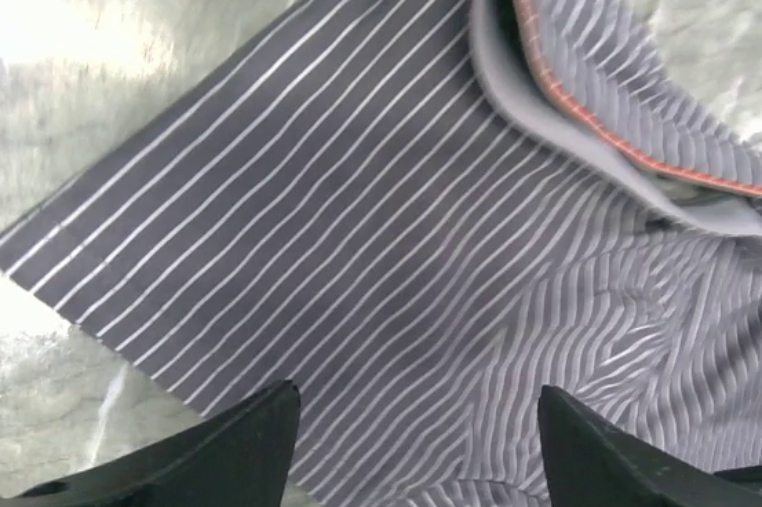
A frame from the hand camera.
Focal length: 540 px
**Relative to the gripper, is the smooth grey waistband at (555, 128) on the left? Return a boolean.**
false

**how far do the fingers have to go forward to get to the smooth grey waistband at (555, 128)
Report lengths in millimeters. Digits only.**
80

**Ignoring left-right and up-down, how far ahead of the fingers along the approach axis is the fabric at (455, 273), in millimeters? Digits only.**
59

**Left or right: where is the fabric at (455, 273) relative to the jaws?**
right

